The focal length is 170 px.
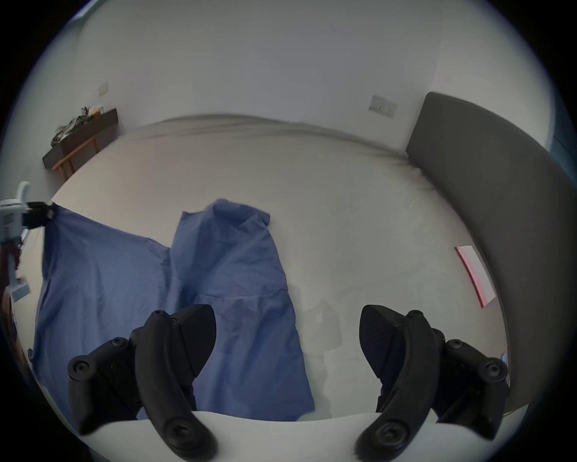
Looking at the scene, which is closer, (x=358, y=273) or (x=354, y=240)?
(x=358, y=273)

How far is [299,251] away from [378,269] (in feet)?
0.488

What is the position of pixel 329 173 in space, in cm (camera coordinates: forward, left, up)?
(47.9, -12.2, 17.1)

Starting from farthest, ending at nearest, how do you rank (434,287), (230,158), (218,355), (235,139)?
(235,139) → (230,158) → (434,287) → (218,355)

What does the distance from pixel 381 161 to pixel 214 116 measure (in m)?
0.967

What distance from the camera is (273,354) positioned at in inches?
6.48

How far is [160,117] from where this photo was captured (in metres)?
0.804

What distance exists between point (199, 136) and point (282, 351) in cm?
79.6

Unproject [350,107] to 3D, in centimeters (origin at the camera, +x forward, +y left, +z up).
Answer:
(78.5, -36.0, 72.1)

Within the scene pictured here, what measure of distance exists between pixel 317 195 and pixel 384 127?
2.931ft

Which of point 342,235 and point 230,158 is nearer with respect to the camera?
point 342,235

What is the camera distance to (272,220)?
12.61 inches

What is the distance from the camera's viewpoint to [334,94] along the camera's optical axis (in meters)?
0.739

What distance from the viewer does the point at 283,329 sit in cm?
18.7

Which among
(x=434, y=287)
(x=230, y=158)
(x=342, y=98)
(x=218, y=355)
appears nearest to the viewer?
(x=218, y=355)

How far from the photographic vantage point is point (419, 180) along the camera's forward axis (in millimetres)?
625

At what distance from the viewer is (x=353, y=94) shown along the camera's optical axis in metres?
0.720

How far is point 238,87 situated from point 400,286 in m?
1.155

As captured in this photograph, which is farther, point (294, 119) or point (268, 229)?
point (294, 119)

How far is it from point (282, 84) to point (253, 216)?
90.2cm

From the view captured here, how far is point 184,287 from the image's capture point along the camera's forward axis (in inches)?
7.77

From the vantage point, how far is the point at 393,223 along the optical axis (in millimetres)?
370

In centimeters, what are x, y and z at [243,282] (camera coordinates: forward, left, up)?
(21.7, 6.0, -6.8)
